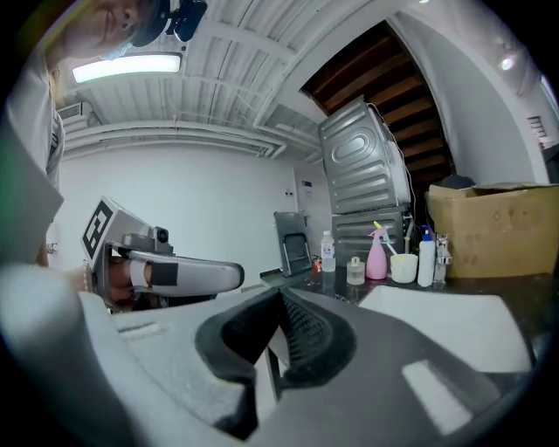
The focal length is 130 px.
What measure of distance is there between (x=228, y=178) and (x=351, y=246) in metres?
1.980

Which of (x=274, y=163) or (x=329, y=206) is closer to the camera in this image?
(x=274, y=163)

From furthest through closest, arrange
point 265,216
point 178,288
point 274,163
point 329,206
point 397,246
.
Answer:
point 329,206 → point 274,163 → point 265,216 → point 397,246 → point 178,288

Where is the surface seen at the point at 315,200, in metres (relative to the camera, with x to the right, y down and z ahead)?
(0.817, -0.523, 2.953)

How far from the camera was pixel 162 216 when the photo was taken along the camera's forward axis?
1.448 metres

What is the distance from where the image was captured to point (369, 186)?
29.01 inches

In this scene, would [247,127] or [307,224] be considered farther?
[307,224]

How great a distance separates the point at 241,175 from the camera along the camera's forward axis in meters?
2.123

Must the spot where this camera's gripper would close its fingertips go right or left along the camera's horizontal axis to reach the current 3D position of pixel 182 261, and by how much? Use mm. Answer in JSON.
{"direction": "left", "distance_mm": 71}

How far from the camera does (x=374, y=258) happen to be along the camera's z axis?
452 mm

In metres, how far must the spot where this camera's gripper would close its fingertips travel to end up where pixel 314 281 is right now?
0.481

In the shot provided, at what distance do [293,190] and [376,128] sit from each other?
2.053m

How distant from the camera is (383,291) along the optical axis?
347 millimetres

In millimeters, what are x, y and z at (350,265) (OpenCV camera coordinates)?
(267, 163, 453)

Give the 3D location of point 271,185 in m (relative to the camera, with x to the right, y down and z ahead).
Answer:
(-0.169, -0.702, 2.402)

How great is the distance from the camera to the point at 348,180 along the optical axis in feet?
2.827

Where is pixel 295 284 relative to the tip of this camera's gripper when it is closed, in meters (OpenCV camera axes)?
(0.070, 0.200, 0.407)

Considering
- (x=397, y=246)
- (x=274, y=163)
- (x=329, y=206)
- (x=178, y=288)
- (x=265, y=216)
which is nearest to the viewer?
(x=178, y=288)

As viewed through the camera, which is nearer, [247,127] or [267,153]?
[247,127]

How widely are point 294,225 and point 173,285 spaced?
7.640ft

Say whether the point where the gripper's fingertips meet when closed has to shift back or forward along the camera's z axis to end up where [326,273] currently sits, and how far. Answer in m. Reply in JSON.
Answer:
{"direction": "forward", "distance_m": 0.489}

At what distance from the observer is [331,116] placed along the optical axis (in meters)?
0.893

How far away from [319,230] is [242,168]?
79.53 inches

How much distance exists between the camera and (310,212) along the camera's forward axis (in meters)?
2.811

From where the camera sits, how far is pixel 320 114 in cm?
155.3

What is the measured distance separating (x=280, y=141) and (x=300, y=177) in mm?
947

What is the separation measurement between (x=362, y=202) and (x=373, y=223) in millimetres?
154
